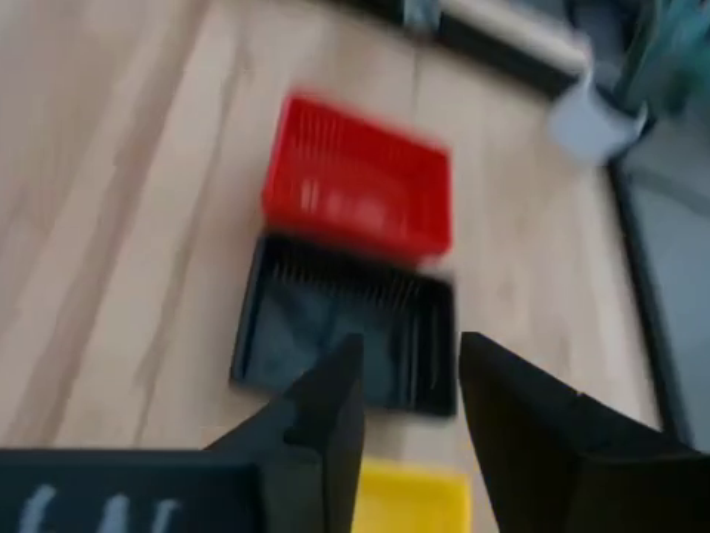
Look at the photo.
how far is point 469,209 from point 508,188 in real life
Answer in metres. 0.071 meters
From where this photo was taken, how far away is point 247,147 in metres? 0.426 meters
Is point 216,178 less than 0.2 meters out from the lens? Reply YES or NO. NO
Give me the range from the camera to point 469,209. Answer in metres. 0.504 meters
